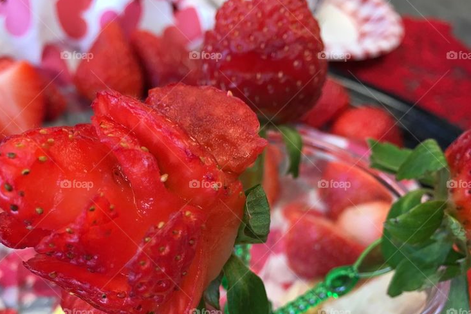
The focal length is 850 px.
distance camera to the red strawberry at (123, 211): 15.1 cm.
